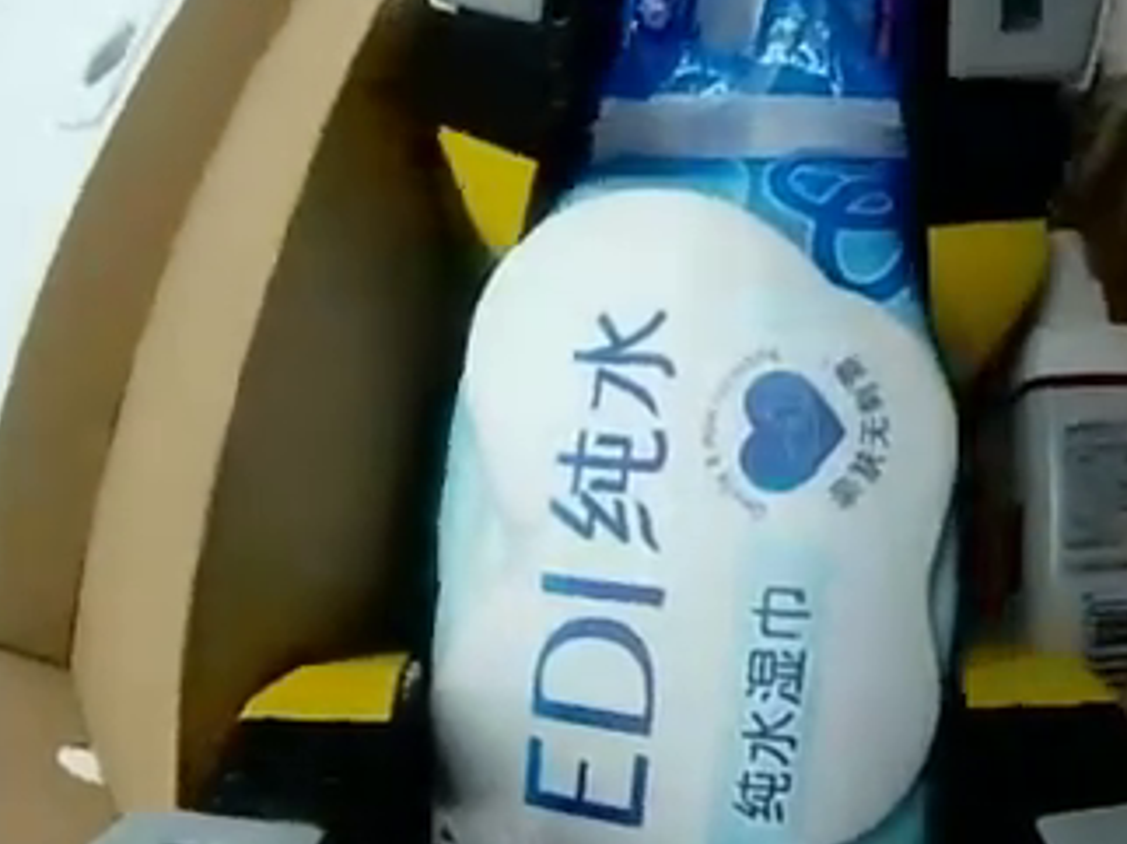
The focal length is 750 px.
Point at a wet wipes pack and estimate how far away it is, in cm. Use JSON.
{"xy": [694, 604], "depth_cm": 9.5}
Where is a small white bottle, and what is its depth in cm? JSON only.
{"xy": [1086, 471], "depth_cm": 11.6}
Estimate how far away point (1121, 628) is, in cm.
10.5
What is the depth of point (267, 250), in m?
0.097
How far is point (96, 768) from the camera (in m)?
0.103
